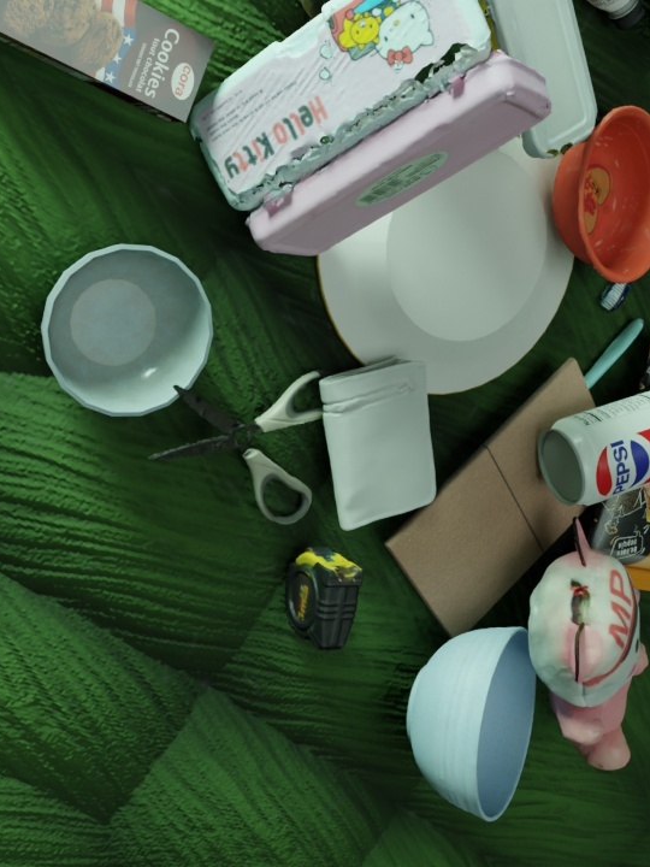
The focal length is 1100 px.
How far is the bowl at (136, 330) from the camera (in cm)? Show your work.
Edges: (126, 244), (126, 417)
Actual span ≈ 10.8 cm
Span in pixels = 417 - 244 = 173 px
Distance = focal length · actual span / span in pixels = 1100 · 10.8 / 173 = 68.7 cm
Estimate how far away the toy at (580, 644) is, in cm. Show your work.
Edges: (575, 519), (610, 770)
Actual span ≈ 20.8 cm
Span in pixels = √((610 - 575)² + (770 - 519)²) = 253 px
Distance = focal length · actual span / span in pixels = 1100 · 20.8 / 253 = 90.4 cm
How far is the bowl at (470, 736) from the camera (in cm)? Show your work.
Edges: (512, 627), (486, 822)
Actual span ≈ 15.6 cm
Span in pixels = √((512 - 486)² + (822 - 627)²) = 197 px
Distance = focal length · actual span / span in pixels = 1100 · 15.6 / 197 = 87.1 cm
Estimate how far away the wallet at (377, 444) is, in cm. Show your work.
Edges: (371, 364), (386, 518)
Actual span ≈ 11.2 cm
Span in pixels = √((386 - 371)² + (518 - 364)²) = 155 px
Distance = focal length · actual span / span in pixels = 1100 · 11.2 / 155 = 79.5 cm
